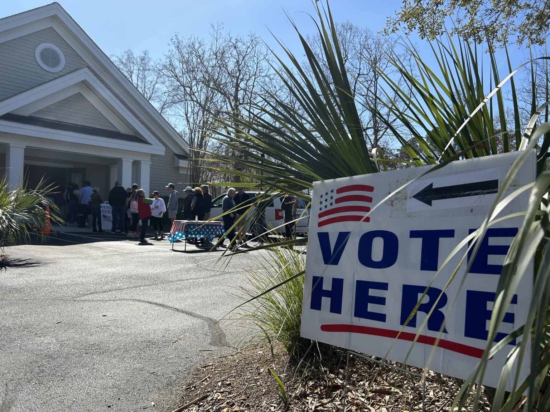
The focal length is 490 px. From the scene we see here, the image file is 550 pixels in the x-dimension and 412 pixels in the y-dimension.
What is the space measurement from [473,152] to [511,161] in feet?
2.37

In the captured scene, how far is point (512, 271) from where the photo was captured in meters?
1.04

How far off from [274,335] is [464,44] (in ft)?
7.71

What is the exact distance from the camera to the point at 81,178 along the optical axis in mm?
22891

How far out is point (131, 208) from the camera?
15.0 meters

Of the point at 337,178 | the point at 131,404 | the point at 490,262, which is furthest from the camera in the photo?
the point at 131,404

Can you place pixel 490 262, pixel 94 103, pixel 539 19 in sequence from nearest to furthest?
pixel 490 262, pixel 539 19, pixel 94 103

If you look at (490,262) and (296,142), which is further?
(296,142)

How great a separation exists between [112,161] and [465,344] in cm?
2211

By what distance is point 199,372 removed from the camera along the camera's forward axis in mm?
3793

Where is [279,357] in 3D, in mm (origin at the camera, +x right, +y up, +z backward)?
(33, -1102, -3535)

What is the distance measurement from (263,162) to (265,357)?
5.08 feet

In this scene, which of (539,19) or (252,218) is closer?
(252,218)

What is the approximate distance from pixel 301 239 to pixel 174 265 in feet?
23.3

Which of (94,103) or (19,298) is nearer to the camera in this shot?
(19,298)

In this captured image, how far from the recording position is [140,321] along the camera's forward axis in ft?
17.4

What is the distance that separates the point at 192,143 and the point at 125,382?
2966 cm

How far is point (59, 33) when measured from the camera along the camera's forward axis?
20.8 metres

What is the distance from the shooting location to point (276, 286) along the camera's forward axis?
243 cm

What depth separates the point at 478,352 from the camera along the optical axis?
5.88 feet

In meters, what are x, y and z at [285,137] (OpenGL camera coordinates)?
(0.06, 0.40, -2.83)

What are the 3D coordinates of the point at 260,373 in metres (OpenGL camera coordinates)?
(-0.10, -1.17, -3.39)

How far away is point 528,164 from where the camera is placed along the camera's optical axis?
64.9 inches
